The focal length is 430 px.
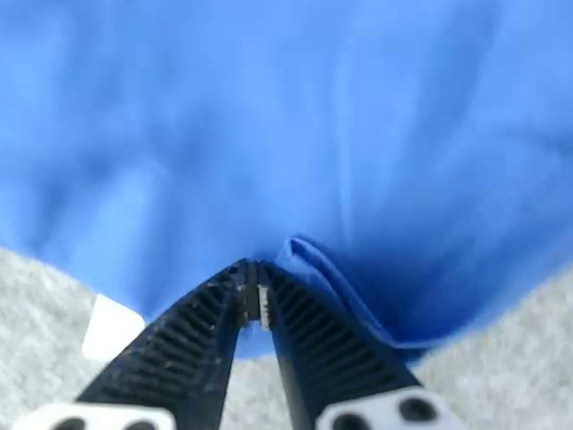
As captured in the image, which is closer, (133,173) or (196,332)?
(196,332)

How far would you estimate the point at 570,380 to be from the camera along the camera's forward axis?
15.9 centimetres

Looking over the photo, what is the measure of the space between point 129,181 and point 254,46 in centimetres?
5.4

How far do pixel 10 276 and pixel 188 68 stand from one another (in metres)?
0.103

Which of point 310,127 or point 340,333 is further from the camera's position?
point 310,127

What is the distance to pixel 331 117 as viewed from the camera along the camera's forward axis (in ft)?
0.387

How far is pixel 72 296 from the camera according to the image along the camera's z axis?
15.8cm

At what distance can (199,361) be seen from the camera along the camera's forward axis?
91 millimetres

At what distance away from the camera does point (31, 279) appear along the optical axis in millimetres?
156

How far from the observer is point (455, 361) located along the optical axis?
0.159 metres

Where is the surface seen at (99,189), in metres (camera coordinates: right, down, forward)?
(-0.056, -0.008, 0.132)

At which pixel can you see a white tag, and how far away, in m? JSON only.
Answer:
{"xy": [110, 327], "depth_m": 0.163}

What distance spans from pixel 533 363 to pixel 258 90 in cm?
13.6

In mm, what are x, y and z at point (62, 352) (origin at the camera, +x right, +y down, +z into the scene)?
(-89, 54, 173)

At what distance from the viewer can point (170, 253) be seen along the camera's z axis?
13.7 centimetres

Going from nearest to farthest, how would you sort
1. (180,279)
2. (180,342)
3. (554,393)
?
(180,342) < (180,279) < (554,393)

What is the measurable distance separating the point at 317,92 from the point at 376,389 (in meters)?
0.074

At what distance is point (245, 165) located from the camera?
0.126 m
